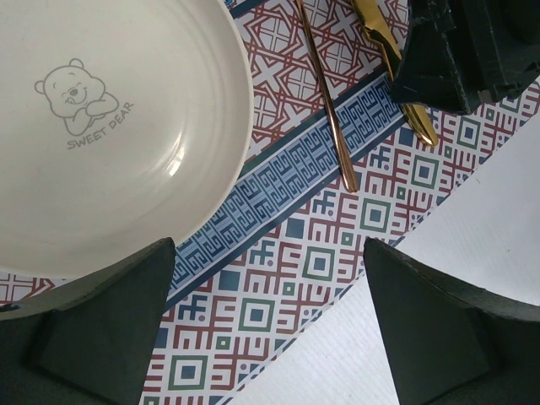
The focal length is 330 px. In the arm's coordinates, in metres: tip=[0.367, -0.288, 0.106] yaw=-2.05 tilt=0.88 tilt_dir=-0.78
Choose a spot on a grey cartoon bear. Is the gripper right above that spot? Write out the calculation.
Grey cartoon bear: at (78, 97)
Spot straight below the gripper: (226, 225)
Offset right in the image: about -0.090 m
Offset up in the image: about 0.080 m
Image right, in the arm's axes = (cos(yaw), sin(yaw)) = (cos(-2.05), sin(-2.05)) = (-0.461, -0.887)
Image up, in the arm's axes = (-sin(yaw), cos(yaw)) = (0.887, -0.461)
Move = offset right * image right + offset up * image up = -0.090 * (-0.461, -0.887) + 0.080 * (0.887, -0.461) = (0.112, 0.043) m
Target = tip + move = (0.367, -0.288) + (0.112, 0.043) = (0.479, -0.245) m
Distance to move = sqrt(0.112^2 + 0.043^2) = 0.120 m
Lined up (within 0.02 m)? 0.120 >= 0.02, so no
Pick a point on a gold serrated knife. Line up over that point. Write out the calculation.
Gold serrated knife: at (375, 29)
Spot straight below the gripper: (226, 225)
Offset right in the image: about 0.116 m
Offset up in the image: about 0.150 m
Image right, in the arm's axes = (cos(yaw), sin(yaw)) = (cos(-2.05), sin(-2.05)) = (-0.461, -0.887)
Image up, in the arm's axes = (-sin(yaw), cos(yaw)) = (0.887, -0.461)
Move = offset right * image right + offset up * image up = 0.116 * (-0.461, -0.887) + 0.150 * (0.887, -0.461) = (0.080, -0.172) m
Target = tip + move = (0.367, -0.288) + (0.080, -0.172) = (0.447, -0.460) m
Distance to move = sqrt(0.080^2 + (-0.172)^2) = 0.190 m
Lined up to begin with (within 0.02 m)? 0.190 >= 0.02, so no
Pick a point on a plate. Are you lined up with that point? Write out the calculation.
Plate: at (126, 94)
Spot straight below the gripper: (226, 225)
Offset right in the image: about -0.063 m
Offset up in the image: about 0.083 m
Image right, in the arm's axes = (cos(yaw), sin(yaw)) = (cos(-2.05), sin(-2.05)) = (-0.461, -0.887)
Image up, in the arm's axes = (-sin(yaw), cos(yaw)) = (0.887, -0.461)
Move = offset right * image right + offset up * image up = -0.063 * (-0.461, -0.887) + 0.083 * (0.887, -0.461) = (0.103, 0.018) m
Target = tip + move = (0.367, -0.288) + (0.103, 0.018) = (0.470, -0.270) m
Distance to move = sqrt(0.103^2 + 0.018^2) = 0.105 m
Lined up (within 0.02 m)? 0.105 >= 0.02, so no
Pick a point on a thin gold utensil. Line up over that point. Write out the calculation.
Thin gold utensil: at (348, 172)
Spot straight below the gripper: (226, 225)
Offset right in the image: about 0.096 m
Offset up in the image: about 0.039 m
Image right, in the arm's axes = (cos(yaw), sin(yaw)) = (cos(-2.05), sin(-2.05)) = (-0.461, -0.887)
Image up, in the arm's axes = (-sin(yaw), cos(yaw)) = (0.887, -0.461)
Move = offset right * image right + offset up * image up = 0.096 * (-0.461, -0.887) + 0.039 * (0.887, -0.461) = (-0.010, -0.103) m
Target = tip + move = (0.367, -0.288) + (-0.010, -0.103) = (0.357, -0.391) m
Distance to move = sqrt((-0.010)^2 + (-0.103)^2) = 0.103 m
Lined up to begin with (within 0.02 m)? 0.103 >= 0.02, so no
